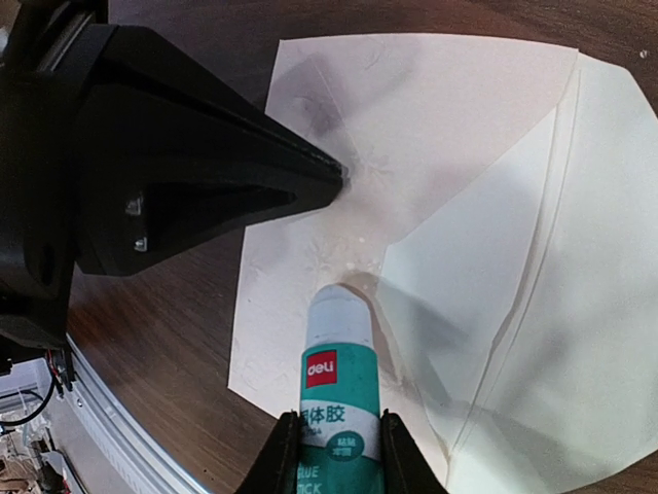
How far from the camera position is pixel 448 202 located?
101 mm

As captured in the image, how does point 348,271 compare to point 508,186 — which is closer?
point 508,186

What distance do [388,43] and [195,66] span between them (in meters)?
0.065

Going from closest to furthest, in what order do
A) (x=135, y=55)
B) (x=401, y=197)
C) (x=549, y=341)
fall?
(x=135, y=55), (x=549, y=341), (x=401, y=197)

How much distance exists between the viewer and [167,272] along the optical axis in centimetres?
17.7

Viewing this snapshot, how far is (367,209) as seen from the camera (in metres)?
0.115

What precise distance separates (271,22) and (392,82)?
6.8 cm

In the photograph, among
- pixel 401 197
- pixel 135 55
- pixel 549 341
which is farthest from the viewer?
pixel 401 197

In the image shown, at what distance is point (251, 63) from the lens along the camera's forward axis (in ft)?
0.450

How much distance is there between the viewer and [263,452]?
0.068 meters

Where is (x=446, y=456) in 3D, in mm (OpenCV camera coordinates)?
(40, 75, 104)

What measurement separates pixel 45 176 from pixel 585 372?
0.459 ft

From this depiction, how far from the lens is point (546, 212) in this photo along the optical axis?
0.086 m

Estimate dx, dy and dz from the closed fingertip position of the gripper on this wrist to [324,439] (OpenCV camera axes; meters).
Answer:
(-0.004, -0.007, -0.016)

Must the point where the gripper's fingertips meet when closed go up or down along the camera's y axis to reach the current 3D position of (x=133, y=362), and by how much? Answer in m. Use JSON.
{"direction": "down", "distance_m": 0.031}

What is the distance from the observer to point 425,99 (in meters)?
0.102

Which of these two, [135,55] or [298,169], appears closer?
[135,55]

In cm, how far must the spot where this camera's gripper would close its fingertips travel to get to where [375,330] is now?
3.7

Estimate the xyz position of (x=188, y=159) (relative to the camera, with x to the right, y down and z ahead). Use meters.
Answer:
(-0.032, -0.019, 0.071)

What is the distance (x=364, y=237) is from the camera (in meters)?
0.116

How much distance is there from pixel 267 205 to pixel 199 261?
0.071 metres

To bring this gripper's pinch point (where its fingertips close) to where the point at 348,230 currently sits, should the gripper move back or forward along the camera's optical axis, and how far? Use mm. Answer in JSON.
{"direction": "forward", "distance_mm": 27}

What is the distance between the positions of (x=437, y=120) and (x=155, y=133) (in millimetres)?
79

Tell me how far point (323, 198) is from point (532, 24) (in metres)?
0.089

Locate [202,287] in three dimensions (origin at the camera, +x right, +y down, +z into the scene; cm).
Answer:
(-6.4, 2.1, 16.2)

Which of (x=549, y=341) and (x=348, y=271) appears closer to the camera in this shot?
(x=549, y=341)

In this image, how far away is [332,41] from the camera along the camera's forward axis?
4.58 inches
